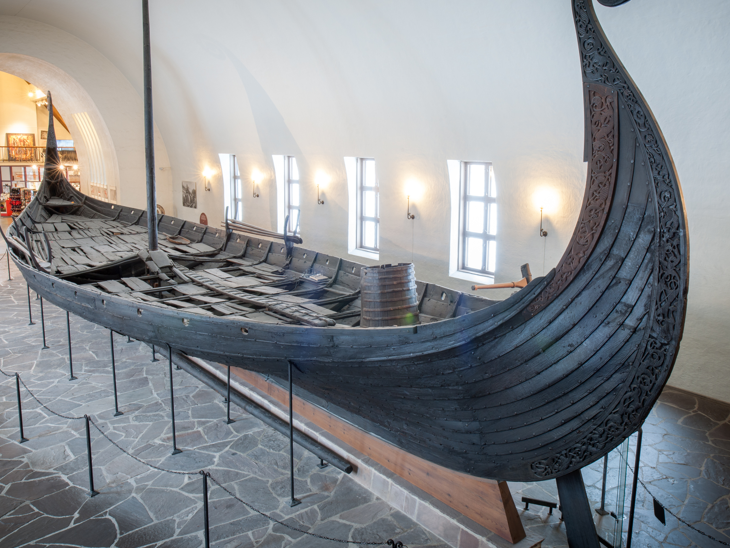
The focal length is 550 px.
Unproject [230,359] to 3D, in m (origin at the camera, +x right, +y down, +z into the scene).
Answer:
(-1.17, 0.74, 4.81)

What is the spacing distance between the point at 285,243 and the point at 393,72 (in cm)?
314

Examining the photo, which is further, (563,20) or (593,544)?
(563,20)

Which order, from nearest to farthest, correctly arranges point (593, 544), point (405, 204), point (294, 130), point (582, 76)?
point (582, 76), point (593, 544), point (405, 204), point (294, 130)

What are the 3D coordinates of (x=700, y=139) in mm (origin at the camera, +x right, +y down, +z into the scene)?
(3465, -1387, 5626)

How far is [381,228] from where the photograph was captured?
32.5 ft

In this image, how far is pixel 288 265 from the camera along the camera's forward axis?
7539 mm

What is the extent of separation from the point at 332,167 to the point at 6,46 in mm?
9862

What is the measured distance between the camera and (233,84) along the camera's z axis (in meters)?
11.8

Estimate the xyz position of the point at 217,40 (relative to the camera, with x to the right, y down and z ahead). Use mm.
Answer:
(-2985, -4718, 10851)

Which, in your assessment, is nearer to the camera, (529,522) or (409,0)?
(529,522)

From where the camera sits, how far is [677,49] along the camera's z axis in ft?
17.5

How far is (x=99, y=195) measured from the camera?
18.7m

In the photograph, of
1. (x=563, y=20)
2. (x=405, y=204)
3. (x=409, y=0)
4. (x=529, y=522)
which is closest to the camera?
(x=529, y=522)

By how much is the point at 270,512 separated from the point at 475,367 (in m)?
2.22

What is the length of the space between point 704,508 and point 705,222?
294 centimetres

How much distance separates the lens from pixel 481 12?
650 centimetres

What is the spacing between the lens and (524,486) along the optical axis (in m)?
4.73

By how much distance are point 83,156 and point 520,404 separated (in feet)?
66.2

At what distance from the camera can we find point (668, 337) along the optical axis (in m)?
2.62

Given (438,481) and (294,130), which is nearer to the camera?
(438,481)

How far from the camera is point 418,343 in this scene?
336cm

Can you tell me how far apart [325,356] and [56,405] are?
13.0 feet
